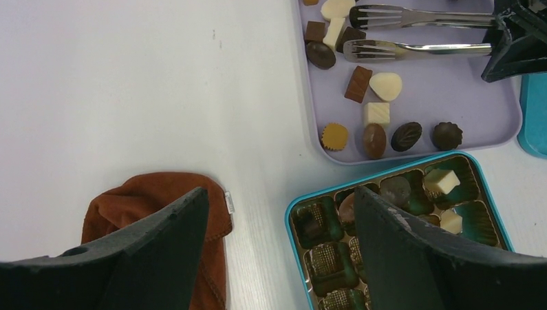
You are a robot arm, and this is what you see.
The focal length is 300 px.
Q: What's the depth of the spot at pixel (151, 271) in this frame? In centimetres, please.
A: ~8.4 cm
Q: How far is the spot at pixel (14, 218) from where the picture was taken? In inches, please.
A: ~13.7 in
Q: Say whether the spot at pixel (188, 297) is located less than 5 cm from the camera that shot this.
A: nope
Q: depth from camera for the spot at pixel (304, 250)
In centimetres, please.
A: ~26.6 cm
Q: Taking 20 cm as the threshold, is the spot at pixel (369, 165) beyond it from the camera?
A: yep
